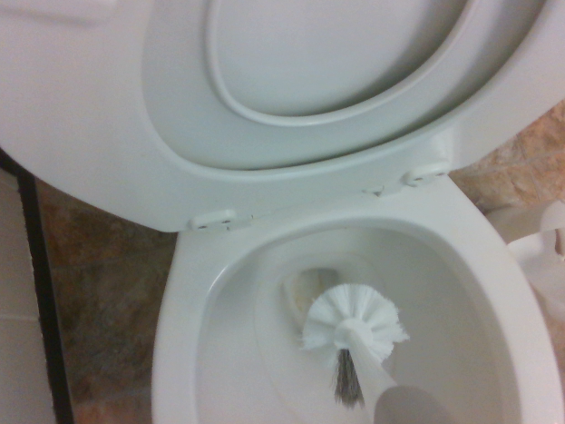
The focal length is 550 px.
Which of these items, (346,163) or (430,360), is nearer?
(346,163)

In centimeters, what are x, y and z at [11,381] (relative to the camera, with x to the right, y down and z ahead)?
(-29.8, 18.7, 61.4)

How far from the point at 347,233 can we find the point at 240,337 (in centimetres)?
16.4

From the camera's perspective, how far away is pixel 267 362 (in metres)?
0.64

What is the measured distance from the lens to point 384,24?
0.991 ft

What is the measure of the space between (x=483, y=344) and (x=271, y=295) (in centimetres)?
25.7

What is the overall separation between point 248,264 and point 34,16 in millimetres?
367

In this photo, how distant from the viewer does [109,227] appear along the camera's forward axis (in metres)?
0.85

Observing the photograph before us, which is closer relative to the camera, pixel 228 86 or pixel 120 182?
pixel 228 86

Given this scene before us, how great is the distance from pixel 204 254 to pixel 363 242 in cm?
22.8

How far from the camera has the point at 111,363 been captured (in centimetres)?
82.0

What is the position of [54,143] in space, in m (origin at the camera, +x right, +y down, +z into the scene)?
(-0.118, -0.036, 0.289)

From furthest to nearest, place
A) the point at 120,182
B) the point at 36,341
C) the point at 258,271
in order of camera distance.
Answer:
the point at 36,341, the point at 258,271, the point at 120,182

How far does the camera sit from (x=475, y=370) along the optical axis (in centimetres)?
54.0

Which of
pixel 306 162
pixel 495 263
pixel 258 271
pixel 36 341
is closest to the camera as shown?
pixel 306 162

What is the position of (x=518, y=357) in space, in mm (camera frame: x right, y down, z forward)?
(206, 127, 487)

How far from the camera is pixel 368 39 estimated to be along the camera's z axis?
307 mm

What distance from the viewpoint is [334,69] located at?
1.049 feet

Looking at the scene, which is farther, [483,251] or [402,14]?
[483,251]

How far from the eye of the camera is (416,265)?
1.950 ft

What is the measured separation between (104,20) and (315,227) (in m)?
0.31

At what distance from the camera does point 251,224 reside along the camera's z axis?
0.48 meters

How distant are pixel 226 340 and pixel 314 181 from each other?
229 millimetres
